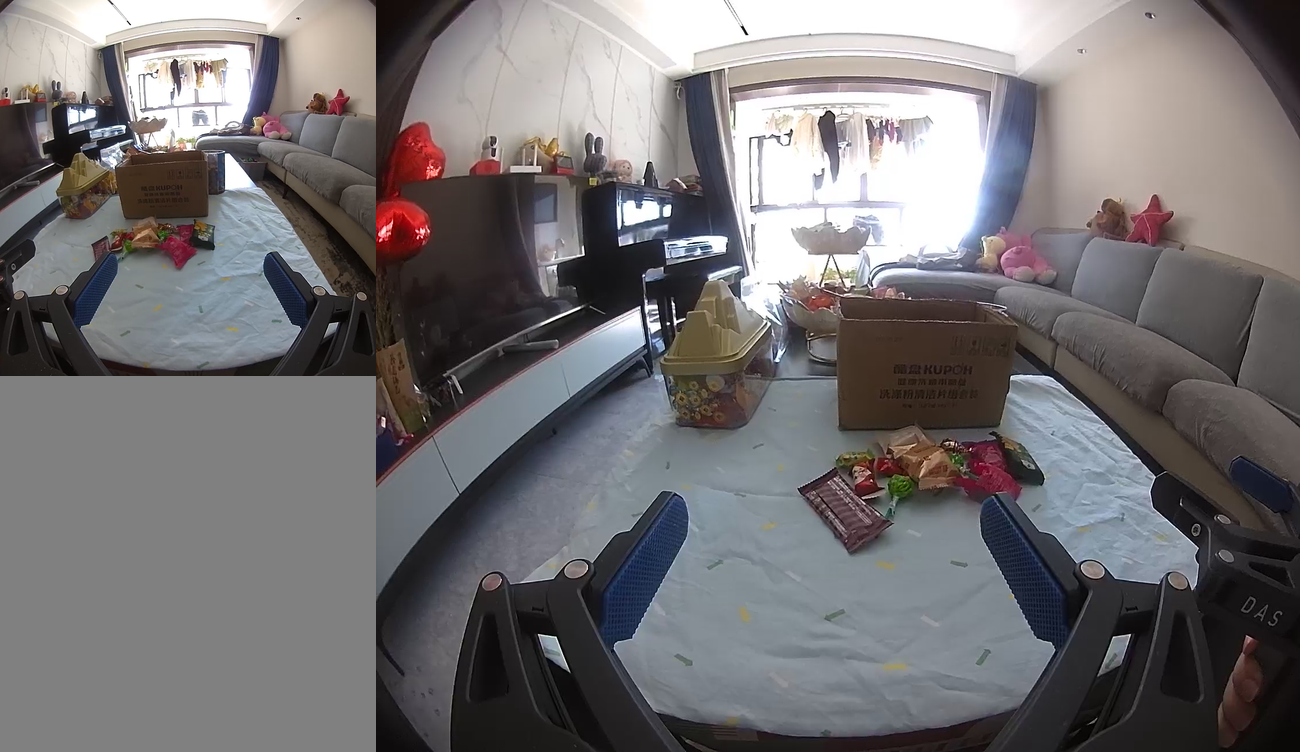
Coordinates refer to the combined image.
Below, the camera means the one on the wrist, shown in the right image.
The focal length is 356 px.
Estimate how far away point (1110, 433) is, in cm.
42.7
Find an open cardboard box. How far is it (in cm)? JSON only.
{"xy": [925, 370], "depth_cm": 42.8}
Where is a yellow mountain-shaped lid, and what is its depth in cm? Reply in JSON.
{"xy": [719, 363], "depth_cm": 43.4}
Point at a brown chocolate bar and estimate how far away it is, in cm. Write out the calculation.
Pixel: (843, 514)
Endpoints: (825, 523), (858, 496)
Span in the image = √((858 − 825)² + (523 − 496)²) = 43 px
Physical span ≈ 4.0 cm
Distance from the camera = focal length × physical span / span in the image = 356 × 4.0 / 43 = 33.1 cm
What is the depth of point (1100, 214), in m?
1.60
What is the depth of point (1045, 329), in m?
1.38
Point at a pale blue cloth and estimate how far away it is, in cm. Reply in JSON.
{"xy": [780, 578], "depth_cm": 25.7}
